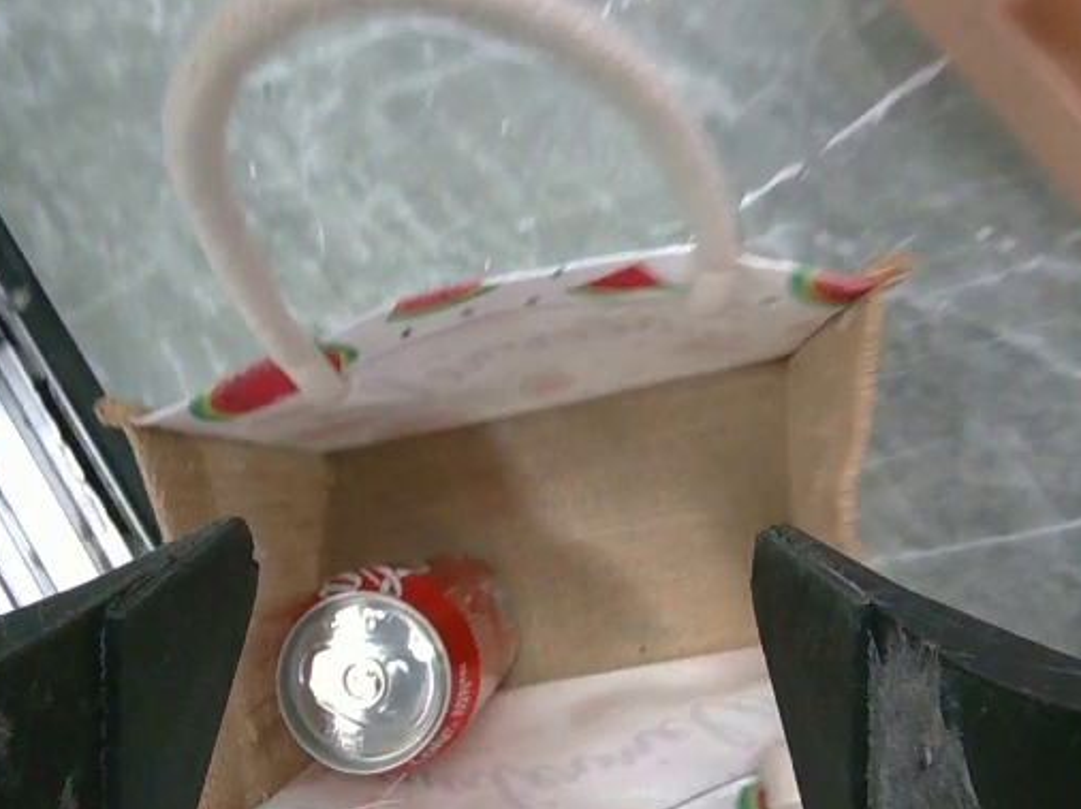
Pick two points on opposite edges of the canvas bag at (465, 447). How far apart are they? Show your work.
Physical size ≈ 17.5 cm
Edge pixels: (191, 401), (850, 512)
Size in the image = √((850 - 191)² + (512 - 401)²) = 668 px
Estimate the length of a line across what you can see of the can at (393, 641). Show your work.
Physical size ≈ 6.0 cm
Edge pixels: (381, 567), (415, 765)
Size in the image = √((415 - 381)² + (765 - 567)²) = 201 px
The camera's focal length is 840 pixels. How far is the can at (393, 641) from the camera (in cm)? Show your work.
Distance from the camera = focal length × physical size / size in the image = 840 × 6.0 / 201 = 25.1 cm
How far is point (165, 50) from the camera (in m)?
0.40
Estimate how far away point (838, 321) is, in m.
0.23
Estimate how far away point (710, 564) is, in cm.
34.7
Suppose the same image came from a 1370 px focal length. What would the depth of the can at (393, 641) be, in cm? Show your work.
Distance from the camera = focal length × physical size / size in the image = 1370 × 6.0 / 201 = 40.9 cm
